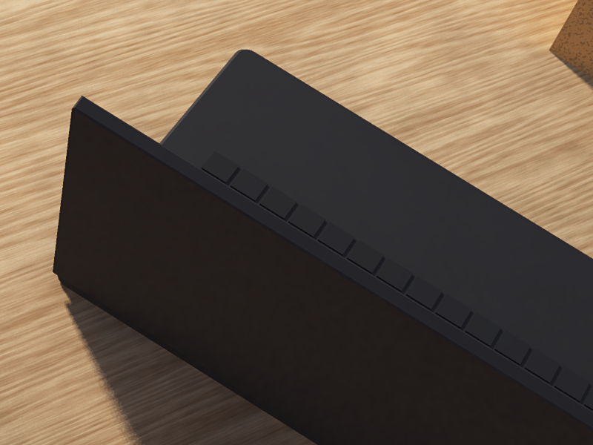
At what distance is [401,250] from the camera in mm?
1173

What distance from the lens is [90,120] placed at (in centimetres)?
91.4

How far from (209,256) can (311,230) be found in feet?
0.66

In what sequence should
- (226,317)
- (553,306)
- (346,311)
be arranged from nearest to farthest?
1. (346,311)
2. (226,317)
3. (553,306)

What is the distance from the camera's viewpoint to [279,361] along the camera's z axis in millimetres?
1022

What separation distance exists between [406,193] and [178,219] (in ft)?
0.91

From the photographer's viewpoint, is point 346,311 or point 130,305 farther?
point 130,305

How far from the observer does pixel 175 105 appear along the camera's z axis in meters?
1.21

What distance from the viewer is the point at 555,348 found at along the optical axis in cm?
116.3

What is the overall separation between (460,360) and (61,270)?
0.26 metres

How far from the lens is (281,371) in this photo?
3.385ft

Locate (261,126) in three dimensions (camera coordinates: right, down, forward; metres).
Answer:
(-0.020, -0.055, 1.199)

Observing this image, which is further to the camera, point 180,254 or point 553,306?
point 553,306

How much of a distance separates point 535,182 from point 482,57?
0.10m

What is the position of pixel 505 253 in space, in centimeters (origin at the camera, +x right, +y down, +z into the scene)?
(11.9, 1.8, 119.7)

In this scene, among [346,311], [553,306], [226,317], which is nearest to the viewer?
[346,311]

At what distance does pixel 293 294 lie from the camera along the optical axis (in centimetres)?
94.7

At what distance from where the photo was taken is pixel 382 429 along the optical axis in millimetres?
1020

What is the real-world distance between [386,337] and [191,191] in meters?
0.11

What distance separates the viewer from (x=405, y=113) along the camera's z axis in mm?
1260

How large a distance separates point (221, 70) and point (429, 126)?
133 mm

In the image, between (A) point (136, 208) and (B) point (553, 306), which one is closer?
(A) point (136, 208)

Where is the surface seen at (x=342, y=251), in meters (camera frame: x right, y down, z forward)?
(0.026, 0.016, 1.157)
